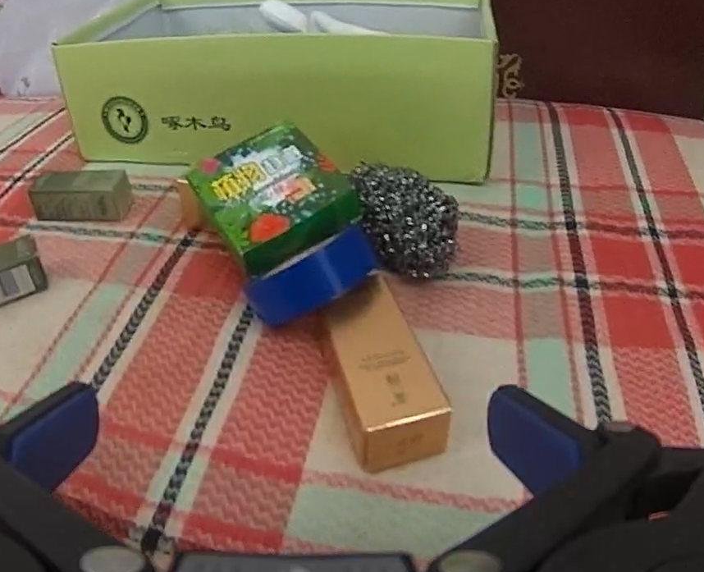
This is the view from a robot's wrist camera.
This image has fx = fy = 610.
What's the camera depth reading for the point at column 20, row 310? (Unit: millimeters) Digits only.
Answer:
274
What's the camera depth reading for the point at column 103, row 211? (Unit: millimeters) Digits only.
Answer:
332
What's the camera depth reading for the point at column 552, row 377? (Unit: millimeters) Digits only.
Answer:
242
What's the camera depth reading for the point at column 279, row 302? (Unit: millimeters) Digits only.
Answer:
242
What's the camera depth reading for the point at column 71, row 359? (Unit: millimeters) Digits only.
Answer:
248
